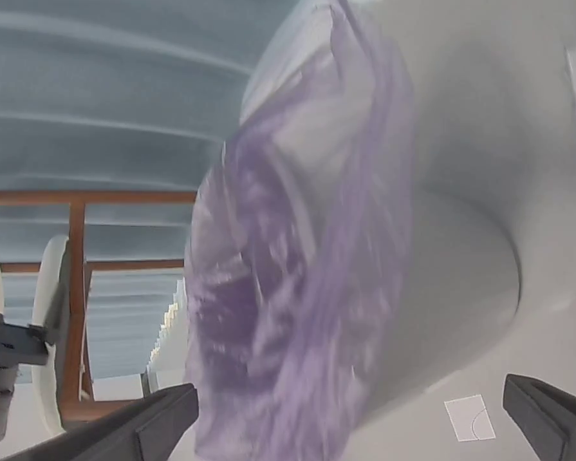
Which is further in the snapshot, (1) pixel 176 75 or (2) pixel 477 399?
(1) pixel 176 75

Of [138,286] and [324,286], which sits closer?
[324,286]

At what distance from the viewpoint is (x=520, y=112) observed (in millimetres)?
258

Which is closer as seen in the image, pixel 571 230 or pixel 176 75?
pixel 571 230

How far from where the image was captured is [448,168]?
1.095 ft

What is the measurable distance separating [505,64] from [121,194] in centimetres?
67.0

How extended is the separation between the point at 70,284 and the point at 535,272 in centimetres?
74.8

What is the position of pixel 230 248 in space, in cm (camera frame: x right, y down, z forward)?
(-4.4, 1.4, 25.7)

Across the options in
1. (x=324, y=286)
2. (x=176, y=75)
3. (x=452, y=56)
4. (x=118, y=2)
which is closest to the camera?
(x=324, y=286)

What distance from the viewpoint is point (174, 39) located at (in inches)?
19.39

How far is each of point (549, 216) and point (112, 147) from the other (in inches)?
32.07

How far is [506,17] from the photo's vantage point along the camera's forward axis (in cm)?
26.2

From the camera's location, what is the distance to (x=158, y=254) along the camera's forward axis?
1.042m

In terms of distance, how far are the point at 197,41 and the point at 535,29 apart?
1.607 feet

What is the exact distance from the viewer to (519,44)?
0.252 metres

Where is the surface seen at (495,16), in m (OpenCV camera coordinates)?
(0.213, -0.233, 0.273)

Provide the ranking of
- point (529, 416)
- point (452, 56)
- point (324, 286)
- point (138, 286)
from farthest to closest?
1. point (138, 286)
2. point (452, 56)
3. point (324, 286)
4. point (529, 416)

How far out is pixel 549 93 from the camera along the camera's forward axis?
23.0 centimetres

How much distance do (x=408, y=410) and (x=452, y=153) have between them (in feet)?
1.044

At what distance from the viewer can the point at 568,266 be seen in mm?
219

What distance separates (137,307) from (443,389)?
1.567 meters

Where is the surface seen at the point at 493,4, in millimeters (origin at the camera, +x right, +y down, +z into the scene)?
(213, -249, 273)

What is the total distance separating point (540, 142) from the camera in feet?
0.793
